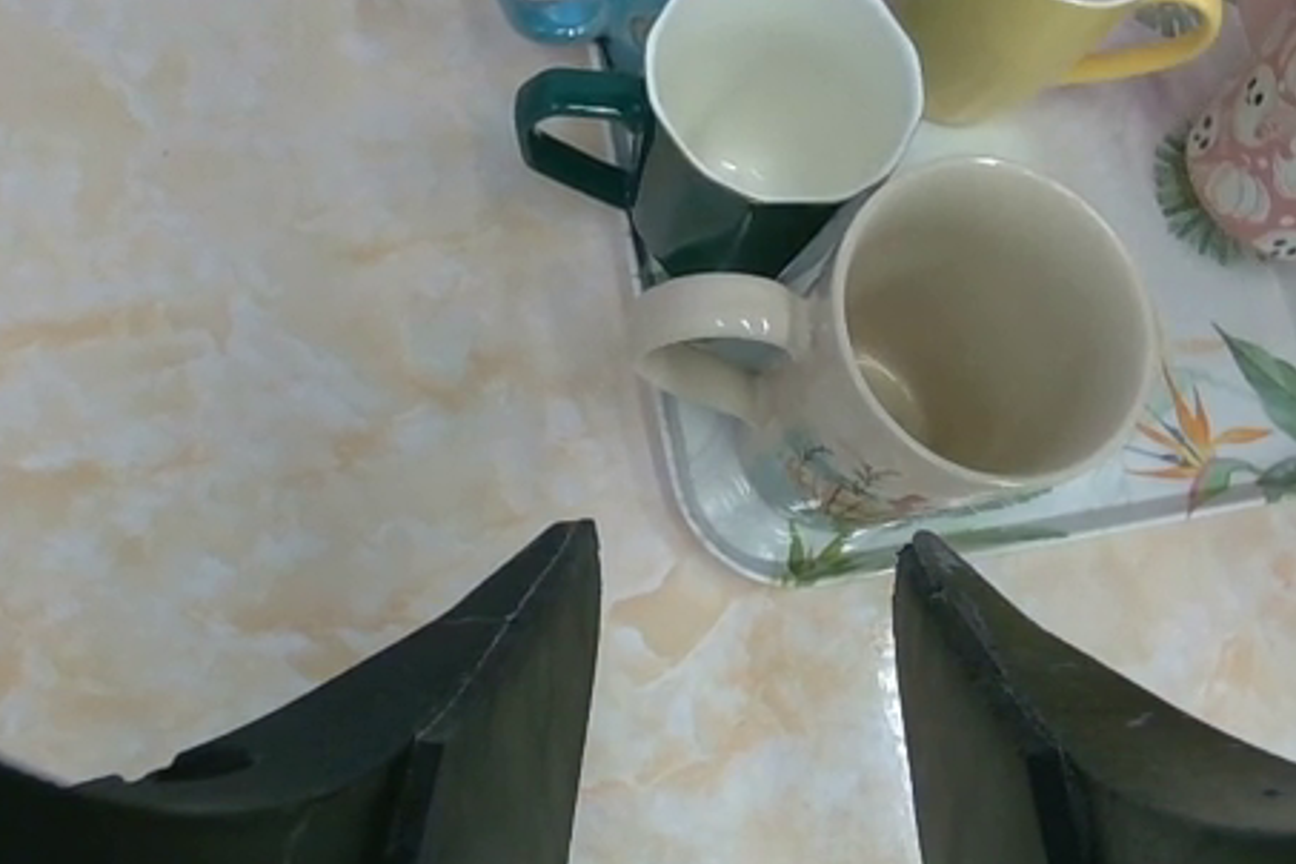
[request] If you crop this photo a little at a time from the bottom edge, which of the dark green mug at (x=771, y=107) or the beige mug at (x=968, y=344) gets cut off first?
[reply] The beige mug.
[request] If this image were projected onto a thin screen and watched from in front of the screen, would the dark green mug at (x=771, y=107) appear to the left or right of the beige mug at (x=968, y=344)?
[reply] Left.
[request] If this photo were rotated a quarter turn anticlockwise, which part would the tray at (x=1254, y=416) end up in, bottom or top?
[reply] Top.
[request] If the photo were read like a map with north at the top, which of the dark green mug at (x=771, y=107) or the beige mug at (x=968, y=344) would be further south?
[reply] The beige mug.
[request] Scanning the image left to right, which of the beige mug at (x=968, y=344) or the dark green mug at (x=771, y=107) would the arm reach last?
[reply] The beige mug.
